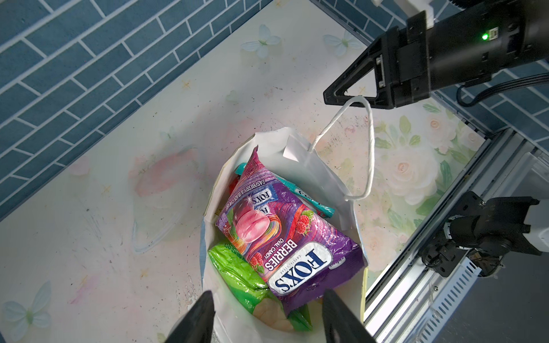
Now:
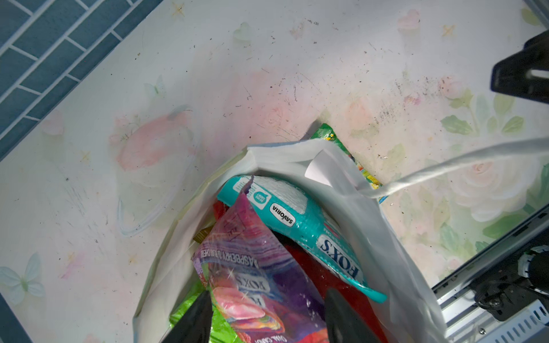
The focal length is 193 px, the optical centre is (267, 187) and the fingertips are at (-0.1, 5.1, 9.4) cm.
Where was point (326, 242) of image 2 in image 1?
[299, 191]
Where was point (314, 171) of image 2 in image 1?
[287, 153]
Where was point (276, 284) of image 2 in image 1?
[275, 189]
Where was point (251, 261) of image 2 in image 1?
[260, 182]
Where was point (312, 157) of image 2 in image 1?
[285, 144]
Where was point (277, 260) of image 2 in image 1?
[273, 179]
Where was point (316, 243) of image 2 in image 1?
[294, 190]
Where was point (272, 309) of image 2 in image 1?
[273, 211]
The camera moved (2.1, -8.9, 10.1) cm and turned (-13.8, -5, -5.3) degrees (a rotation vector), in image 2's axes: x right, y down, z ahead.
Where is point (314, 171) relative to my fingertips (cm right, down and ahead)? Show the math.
Same point in image 1: (287, 153)
Lens distortion: small
With the camera's turn undone = (287, 153) rotated by (13.8, 5, 5.3) degrees = (312, 104)
Parallax in y = 104 − 171 = -67 px
Pixels from centre = 104 − 187 = -83 px
Depth = (focal length × move down − pixels from centre × move ahead) / parallax = (193 × (-8.9) − (-83) × 10.1) / (-67) = (-1717.7 − (-838.3)) / (-67) = -879.4 / (-67) = 13.1 cm
Right of the camera = (x − centre x) × depth / focal length = (314 − 267) × 13.1 / 193 = 3.2 cm
Down from the camera = (y − centre y) × depth / focal length = (171 − 187) × 13.1 / 193 = -1.1 cm
From the fingertips = (right, down, depth) − fingertips = (3.2, -1.1, 13.1) − (-0.1, 5.1, 9.4) = (3.3, -6.2, 3.7) cm
If I closed now, would that point be between the fingertips? no
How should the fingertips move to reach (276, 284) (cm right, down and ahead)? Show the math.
Same point in image 1: (275, 189)
Lens distortion: small
With the camera's turn undone = (275, 189) rotated by (13.8, 5, 5.3) degrees = (294, 143)
Parallax in y = 143 − 284 = -141 px
Pixels from centre = 143 − 187 = -44 px
Depth = (focal length × move down − pixels from centre × move ahead) / parallax = (193 × (-8.9) − (-44) × 10.1) / (-141) = (-1717.7 − (-444.4)) / (-141) = -1273.3 / (-141) = 9.0 cm
Right of the camera ≈ 0.5 cm
Down from the camera ≈ 4.3 cm
From the fingertips = (right, down, depth) − fingertips = (0.5, 4.3, 9.0) − (-0.1, 5.1, 9.4) = (0.6, -0.8, -0.4) cm
If I closed now, would that point be between the fingertips? yes
